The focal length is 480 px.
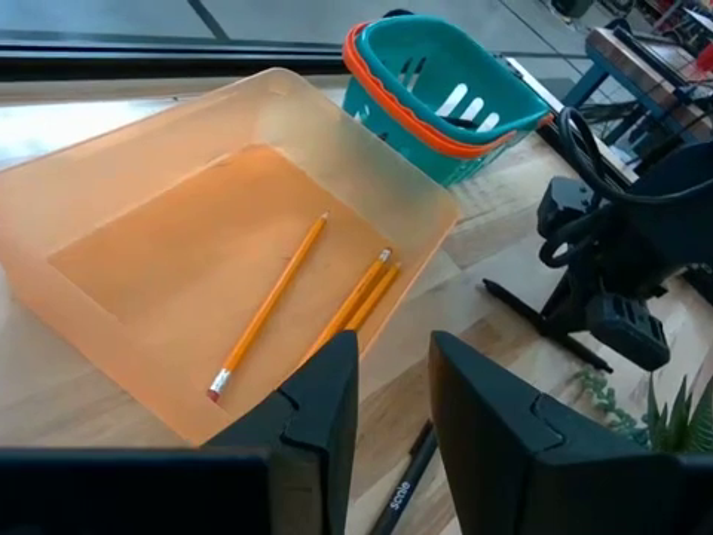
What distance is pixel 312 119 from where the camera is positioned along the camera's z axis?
15.54 inches

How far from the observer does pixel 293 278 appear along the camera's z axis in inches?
13.60

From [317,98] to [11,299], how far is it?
0.251 m

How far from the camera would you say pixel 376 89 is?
0.402 metres

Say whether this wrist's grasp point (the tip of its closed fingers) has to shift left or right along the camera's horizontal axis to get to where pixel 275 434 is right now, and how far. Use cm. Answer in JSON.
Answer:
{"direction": "left", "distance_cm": 2.1}

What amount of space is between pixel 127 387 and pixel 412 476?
169 millimetres

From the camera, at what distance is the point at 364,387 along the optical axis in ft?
1.044

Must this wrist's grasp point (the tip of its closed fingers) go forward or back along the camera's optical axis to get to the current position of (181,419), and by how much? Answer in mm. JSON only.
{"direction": "forward", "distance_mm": 128}

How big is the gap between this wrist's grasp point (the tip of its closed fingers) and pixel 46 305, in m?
0.207

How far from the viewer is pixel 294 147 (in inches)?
16.35

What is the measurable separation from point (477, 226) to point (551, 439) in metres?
0.451

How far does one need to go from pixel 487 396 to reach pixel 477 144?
358 millimetres

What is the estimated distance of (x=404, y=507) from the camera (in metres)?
0.283

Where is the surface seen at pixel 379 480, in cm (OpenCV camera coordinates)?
(1.4, 12.7, 28.6)

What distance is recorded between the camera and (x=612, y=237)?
352 mm

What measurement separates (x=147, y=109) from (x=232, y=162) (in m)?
0.079

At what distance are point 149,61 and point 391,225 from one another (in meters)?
0.244

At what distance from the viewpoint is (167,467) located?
0.114ft

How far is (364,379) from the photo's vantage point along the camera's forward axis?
1.054 ft

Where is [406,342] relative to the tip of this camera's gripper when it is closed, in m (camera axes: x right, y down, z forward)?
(0.027, 0.036, 0.248)

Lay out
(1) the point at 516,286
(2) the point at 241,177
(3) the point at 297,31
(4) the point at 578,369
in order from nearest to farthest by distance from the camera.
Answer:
(2) the point at 241,177, (4) the point at 578,369, (1) the point at 516,286, (3) the point at 297,31

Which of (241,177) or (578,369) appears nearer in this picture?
(241,177)

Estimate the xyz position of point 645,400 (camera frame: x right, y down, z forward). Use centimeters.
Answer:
(26.6, 12.3, 43.9)

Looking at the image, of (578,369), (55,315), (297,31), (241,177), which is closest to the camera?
(55,315)

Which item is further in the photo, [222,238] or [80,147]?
[222,238]

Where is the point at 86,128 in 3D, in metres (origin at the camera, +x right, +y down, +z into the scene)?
(-0.194, -0.100, 0.344)

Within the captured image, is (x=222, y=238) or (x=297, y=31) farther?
(x=297, y=31)
